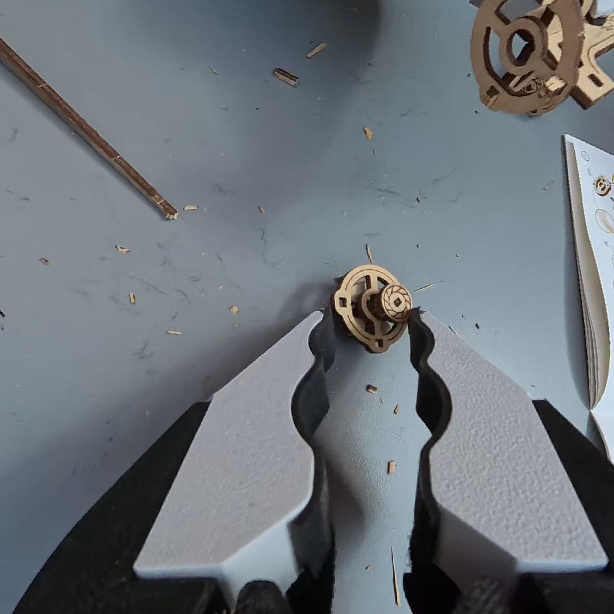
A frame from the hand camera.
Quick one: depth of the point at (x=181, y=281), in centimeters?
It's about 15.0 cm away.

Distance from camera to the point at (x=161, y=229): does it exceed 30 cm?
No.

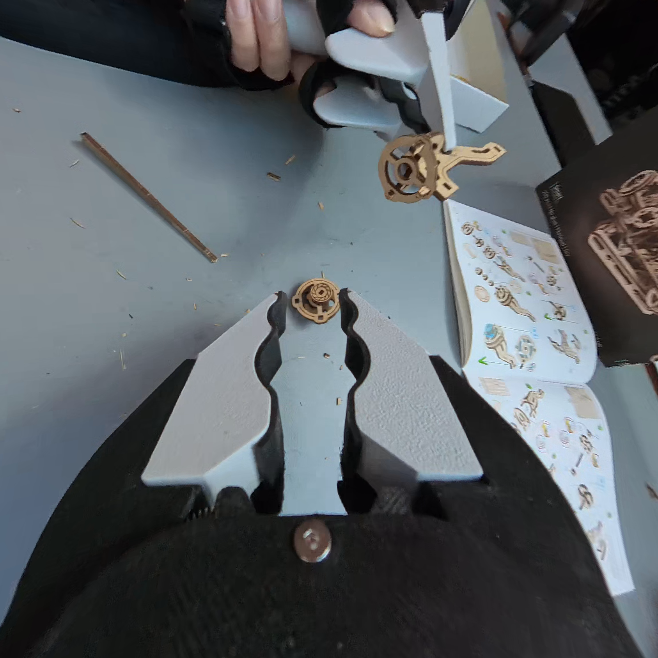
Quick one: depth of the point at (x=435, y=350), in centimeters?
It's about 23.3 cm away.

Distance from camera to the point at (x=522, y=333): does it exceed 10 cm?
Yes.

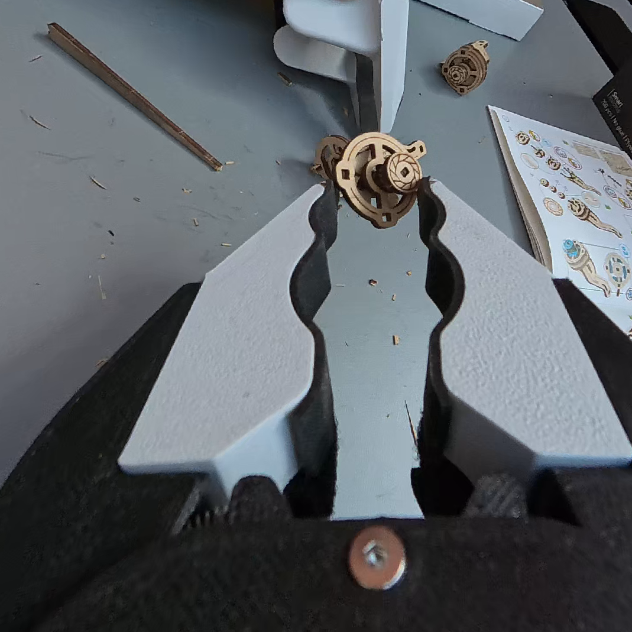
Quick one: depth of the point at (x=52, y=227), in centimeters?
It's about 18.6 cm away.

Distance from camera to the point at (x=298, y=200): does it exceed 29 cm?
No.

